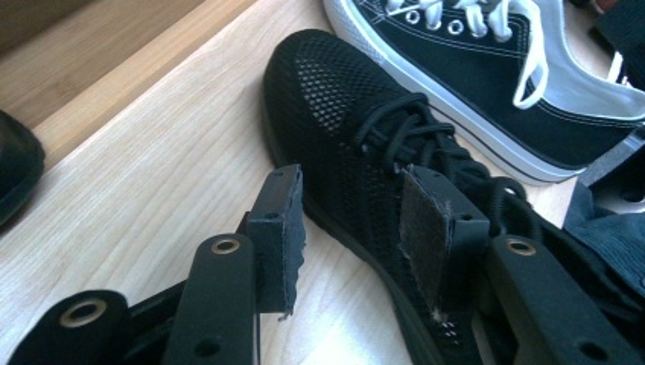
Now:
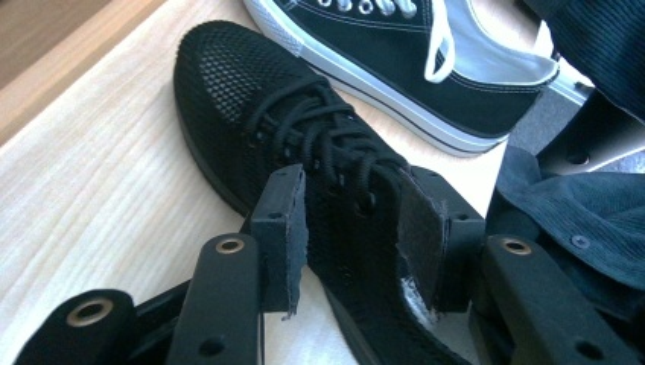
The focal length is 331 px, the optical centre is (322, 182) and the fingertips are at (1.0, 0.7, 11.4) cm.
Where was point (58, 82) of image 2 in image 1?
[150, 76]
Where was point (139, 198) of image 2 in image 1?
[217, 196]
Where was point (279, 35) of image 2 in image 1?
[361, 48]
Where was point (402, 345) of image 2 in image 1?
out of view
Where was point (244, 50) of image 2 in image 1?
[342, 61]
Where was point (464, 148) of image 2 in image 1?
[539, 177]
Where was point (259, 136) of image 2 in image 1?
[364, 148]
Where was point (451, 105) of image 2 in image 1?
[535, 133]
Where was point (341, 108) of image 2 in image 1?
[442, 128]
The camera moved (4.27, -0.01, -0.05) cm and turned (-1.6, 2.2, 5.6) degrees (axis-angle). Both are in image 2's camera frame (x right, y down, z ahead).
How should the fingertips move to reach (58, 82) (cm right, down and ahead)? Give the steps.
Same point in image 1: (150, 76)
Lens distortion: small
With the camera's turn undone = (150, 76) rotated by (1.6, -2.2, -5.6) degrees = (122, 82)
Parallax in x = 122 - 58 = 64 px
Pixels from centre = 122 - 322 = -200 px
Depth = (focal length * move right - pixels from centre * move ahead) / parallax = (331 * 4.27 - (-200) * (-0.05)) / 64 = (1413.37 - 10) / 64 = 1403.37 / 64 = 21.9 cm
Right of the camera ~ -17.7 cm
Down from the camera ~ -6.7 cm
Offset = (right, down, depth) - fingertips = (-17.7, -6.7, 21.9) - (1.0, 0.7, 11.4) = (-18.7, -7.4, 10.5) cm
If I closed now, would that point be between the fingertips? no
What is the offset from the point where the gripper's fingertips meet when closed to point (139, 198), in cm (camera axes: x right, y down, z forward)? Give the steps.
Same point in image 1: (217, 196)
Lens distortion: small
With the camera's turn undone = (217, 196) rotated by (1.6, -2.2, -5.6) degrees = (204, 198)
Parallax in x = 204 - 139 = 65 px
Pixels from centre = 204 - 322 = -118 px
Depth = (focal length * move right - pixels from centre * move ahead) / parallax = (331 * 4.27 - (-118) * (-0.05)) / 65 = (1413.37 - 5.9) / 65 = 1407.47 / 65 = 21.7 cm
Right of the camera = (x - centre x) * depth / focal length = (139 - 322) * 21.7 / 331 = -12.0 cm
Down from the camera = (y - centre y) * depth / focal length = (198 - 182) * 21.7 / 331 = 1.0 cm
Offset = (right, down, depth) - fingertips = (-12.0, 1.0, 21.7) - (1.0, 0.7, 11.4) = (-13.0, 0.3, 10.3) cm
If I closed now, would that point be between the fingertips? no
